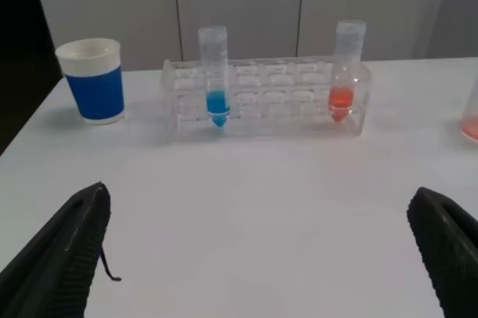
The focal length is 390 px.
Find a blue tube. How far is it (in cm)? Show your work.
Location: (214, 79)
Edge pixels: (211, 26), (217, 126)
Apparent size = √((217 - 211)² + (126 - 26)²) = 100 px
True size ≈ 11.0 cm
Depth = focal length × true size / apparent size = 390 × 11.0 / 100 = 42.9 cm
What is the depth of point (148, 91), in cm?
58.9
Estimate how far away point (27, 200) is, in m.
0.40
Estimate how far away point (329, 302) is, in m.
0.29
